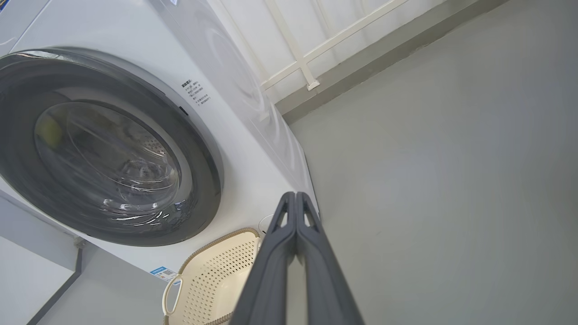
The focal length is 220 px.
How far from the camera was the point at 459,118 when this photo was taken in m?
0.639

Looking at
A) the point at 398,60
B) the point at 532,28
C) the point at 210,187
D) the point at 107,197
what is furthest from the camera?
the point at 398,60

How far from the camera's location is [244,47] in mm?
1046

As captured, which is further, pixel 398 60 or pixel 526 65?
pixel 398 60

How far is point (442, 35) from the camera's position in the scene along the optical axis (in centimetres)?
106.3

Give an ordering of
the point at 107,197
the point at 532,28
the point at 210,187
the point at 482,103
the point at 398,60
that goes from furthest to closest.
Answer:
the point at 398,60 > the point at 532,28 > the point at 482,103 > the point at 107,197 > the point at 210,187

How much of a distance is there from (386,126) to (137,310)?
44.45 inches

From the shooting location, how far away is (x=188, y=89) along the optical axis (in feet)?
1.272

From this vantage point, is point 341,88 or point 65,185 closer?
point 65,185

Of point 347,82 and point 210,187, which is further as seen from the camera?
point 347,82

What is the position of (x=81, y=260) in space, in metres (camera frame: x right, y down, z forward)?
(-1.339, 0.634, 1.373)

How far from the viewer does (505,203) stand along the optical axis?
0.425 m

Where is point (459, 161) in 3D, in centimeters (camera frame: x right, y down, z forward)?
(42.3, -0.1, 54.3)

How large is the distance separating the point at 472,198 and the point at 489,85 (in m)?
0.438

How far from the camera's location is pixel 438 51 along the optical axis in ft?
3.221

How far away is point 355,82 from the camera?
3.816ft

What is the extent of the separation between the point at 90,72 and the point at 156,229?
0.361m

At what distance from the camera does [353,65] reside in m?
1.194

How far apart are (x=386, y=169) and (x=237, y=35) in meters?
0.882

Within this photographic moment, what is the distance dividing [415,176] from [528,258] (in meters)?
0.271

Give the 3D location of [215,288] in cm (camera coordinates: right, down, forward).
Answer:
(-21.7, 37.2, 64.7)

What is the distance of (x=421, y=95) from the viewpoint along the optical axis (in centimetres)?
81.7

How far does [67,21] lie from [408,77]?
1.085 m
